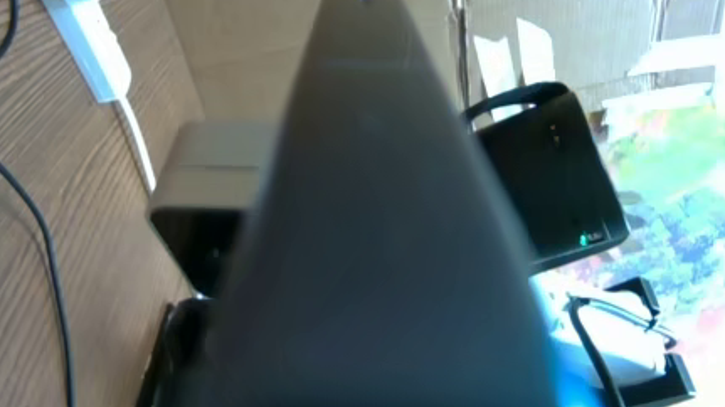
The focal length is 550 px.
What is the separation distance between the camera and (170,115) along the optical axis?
747mm

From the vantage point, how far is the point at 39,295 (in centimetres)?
38.6

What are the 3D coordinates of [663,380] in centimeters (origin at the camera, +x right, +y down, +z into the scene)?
(21.7, 12.9, 40.8)

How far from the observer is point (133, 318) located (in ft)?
1.737

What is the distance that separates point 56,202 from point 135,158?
0.179 metres

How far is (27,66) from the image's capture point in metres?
0.429

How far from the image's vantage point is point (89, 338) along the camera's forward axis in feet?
1.451

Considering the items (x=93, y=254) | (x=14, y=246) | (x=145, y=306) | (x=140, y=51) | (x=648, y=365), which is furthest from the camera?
(x=140, y=51)

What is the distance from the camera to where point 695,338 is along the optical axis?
137.4 centimetres

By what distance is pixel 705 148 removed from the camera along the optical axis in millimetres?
1073

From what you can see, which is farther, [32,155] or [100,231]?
[100,231]

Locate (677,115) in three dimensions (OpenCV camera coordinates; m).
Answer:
(0.556, -0.156, 1.025)

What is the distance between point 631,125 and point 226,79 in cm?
72.1

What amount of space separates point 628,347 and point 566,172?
0.247 metres

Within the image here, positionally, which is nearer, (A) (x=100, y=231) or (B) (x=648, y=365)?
(B) (x=648, y=365)

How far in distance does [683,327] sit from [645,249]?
29.9cm

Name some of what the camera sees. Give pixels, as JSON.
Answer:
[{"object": "phone", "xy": [397, 291]}]

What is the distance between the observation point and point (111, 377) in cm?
46.7
